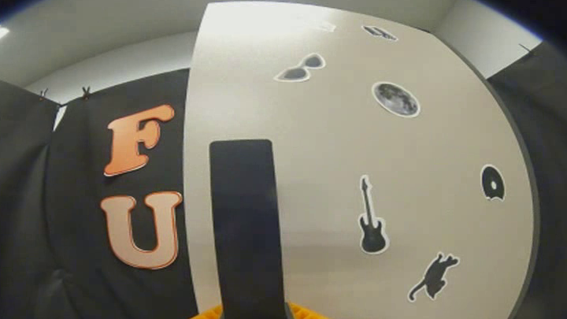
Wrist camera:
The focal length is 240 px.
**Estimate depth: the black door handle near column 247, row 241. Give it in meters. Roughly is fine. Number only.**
0.11

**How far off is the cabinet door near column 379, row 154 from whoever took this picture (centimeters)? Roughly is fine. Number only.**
18

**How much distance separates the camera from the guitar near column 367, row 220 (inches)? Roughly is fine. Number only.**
6

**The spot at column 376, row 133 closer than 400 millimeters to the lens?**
yes

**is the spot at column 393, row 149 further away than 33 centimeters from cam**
no

